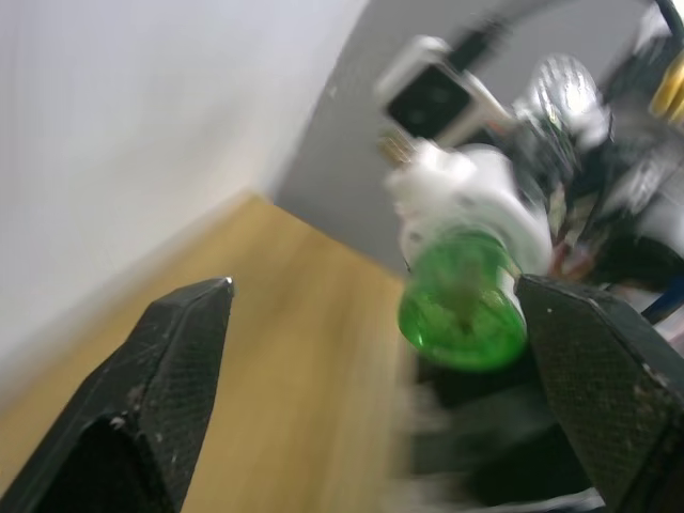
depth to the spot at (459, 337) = 13.5 cm
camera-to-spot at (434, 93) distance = 22.5 cm
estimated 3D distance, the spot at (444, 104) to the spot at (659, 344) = 18.9 cm
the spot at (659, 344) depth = 6.5 cm
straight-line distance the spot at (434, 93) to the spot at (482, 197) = 9.5 cm
